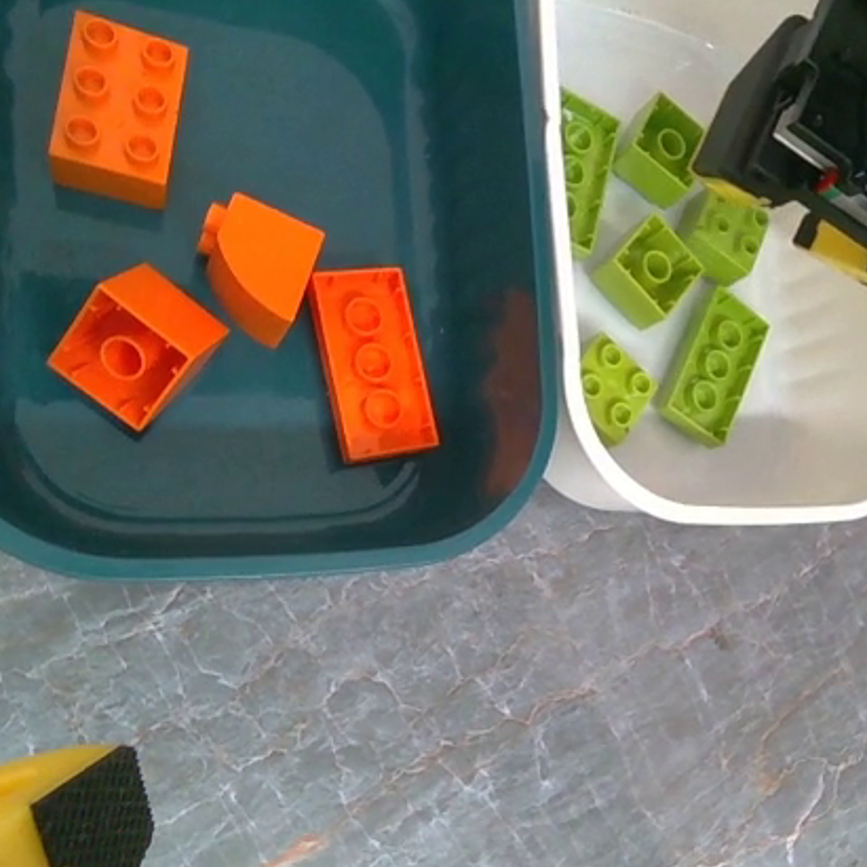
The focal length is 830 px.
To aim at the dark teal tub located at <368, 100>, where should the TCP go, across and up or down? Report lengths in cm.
Left: 6.8 cm and up: 6.6 cm
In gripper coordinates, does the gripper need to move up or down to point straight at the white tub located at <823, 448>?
Down
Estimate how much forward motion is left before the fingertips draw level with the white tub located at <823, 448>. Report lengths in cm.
~26.1 cm
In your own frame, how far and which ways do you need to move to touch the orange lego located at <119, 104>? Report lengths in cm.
Left: 13.0 cm, up: 6.6 cm and forward: 20.1 cm
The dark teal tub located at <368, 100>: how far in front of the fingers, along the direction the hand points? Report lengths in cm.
~26.7 cm
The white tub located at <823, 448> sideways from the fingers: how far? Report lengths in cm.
Right: 11.8 cm
